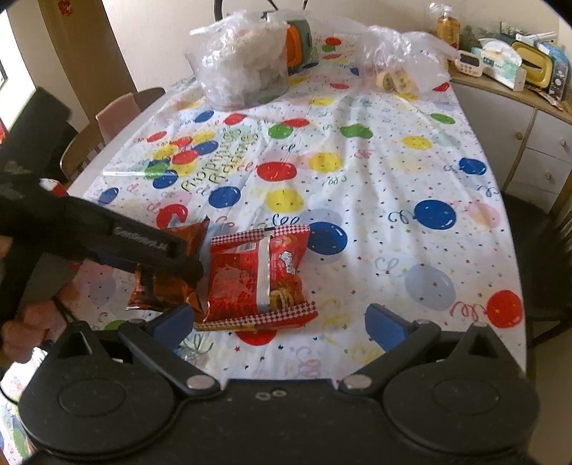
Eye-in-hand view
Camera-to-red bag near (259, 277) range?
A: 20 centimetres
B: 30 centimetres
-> A
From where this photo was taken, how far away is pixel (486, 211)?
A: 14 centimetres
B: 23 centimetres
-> B
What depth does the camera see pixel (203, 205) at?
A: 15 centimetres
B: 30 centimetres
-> B
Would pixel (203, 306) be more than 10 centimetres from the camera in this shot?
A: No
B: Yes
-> B
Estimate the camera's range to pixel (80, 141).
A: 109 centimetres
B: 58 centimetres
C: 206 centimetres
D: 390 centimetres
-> B
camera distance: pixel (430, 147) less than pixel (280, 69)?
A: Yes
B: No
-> A
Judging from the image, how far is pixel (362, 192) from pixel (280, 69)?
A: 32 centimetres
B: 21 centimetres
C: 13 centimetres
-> A
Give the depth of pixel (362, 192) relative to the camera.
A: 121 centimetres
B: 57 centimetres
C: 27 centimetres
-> C
